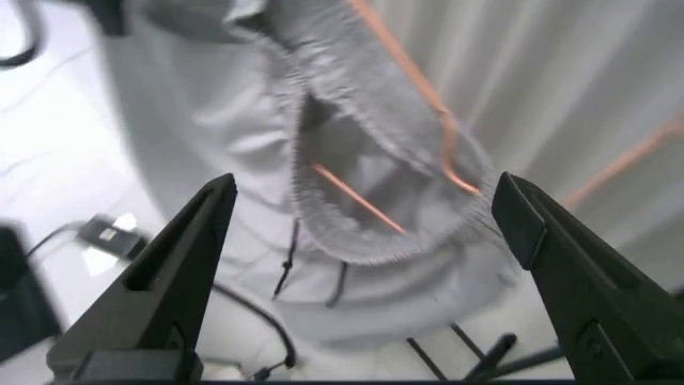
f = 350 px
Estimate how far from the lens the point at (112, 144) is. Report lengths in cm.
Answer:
141.5
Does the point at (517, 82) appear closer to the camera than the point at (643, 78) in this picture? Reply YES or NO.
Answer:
NO
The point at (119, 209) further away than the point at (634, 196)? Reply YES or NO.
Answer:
YES
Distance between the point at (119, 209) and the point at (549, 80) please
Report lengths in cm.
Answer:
151.4
